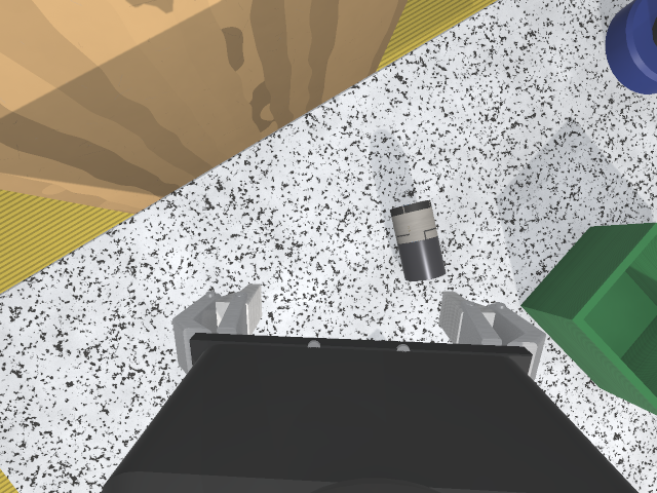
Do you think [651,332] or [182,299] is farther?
[651,332]

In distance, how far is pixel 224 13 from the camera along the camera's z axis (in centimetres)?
33.1

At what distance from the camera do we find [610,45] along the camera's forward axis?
262 millimetres

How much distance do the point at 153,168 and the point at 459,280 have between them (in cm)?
58.0

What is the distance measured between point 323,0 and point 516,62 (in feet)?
0.980

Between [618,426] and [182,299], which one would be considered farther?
[618,426]

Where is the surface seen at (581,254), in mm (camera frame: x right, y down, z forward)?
(228, 7, 250)

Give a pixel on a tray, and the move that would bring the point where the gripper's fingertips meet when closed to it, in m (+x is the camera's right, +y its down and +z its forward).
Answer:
(612,314), offset (0.260, 0.031, 0.102)

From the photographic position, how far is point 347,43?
542 mm

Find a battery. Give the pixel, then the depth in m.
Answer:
(418, 241), 0.215 m

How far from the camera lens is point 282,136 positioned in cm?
23.5

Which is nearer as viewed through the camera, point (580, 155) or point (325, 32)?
point (580, 155)

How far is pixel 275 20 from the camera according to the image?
385 mm

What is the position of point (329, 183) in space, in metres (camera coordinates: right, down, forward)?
(0.000, -0.054, 0.239)

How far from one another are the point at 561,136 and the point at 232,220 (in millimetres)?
313

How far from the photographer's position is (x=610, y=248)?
232 millimetres

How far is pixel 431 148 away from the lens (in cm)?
24.9

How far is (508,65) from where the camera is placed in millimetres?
256

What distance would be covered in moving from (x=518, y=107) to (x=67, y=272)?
41.2 cm
